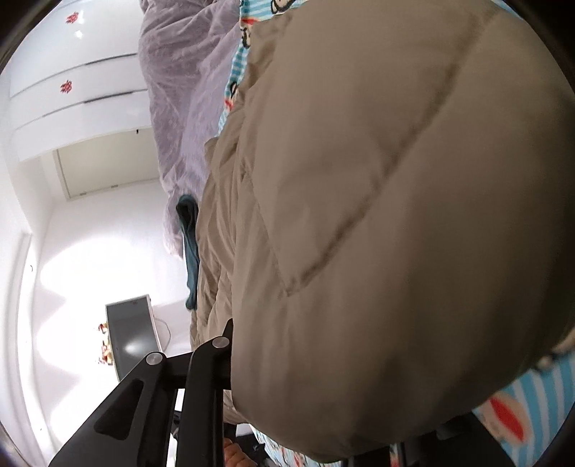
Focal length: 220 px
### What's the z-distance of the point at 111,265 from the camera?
Measured from the camera, the point at 111,265 is 1.66 metres away.

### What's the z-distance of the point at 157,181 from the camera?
Measured from the camera, the point at 157,181 is 2.57 metres away.

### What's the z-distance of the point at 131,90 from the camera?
Measured from the camera, the point at 131,90 is 1.21 metres away.

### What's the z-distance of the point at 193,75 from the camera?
Measured from the camera, the point at 193,75 is 0.49 metres away.

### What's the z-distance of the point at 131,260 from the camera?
Measured from the camera, the point at 131,260 is 1.78 metres away.

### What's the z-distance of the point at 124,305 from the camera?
Measured from the camera, the point at 124,305 is 1.42 metres away.

